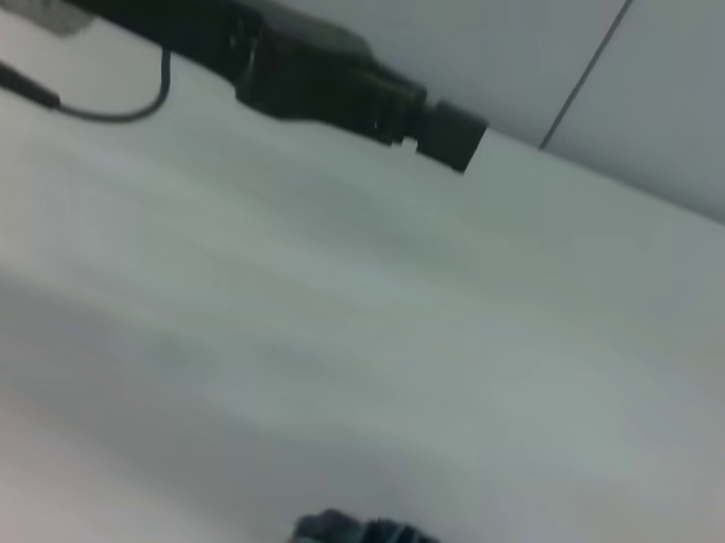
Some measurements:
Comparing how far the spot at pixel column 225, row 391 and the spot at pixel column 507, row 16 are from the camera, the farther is the spot at pixel column 507, row 16.
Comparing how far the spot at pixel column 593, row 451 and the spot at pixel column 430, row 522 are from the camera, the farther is the spot at pixel column 593, row 451.
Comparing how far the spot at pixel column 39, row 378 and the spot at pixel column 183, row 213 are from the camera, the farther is the spot at pixel column 183, row 213.
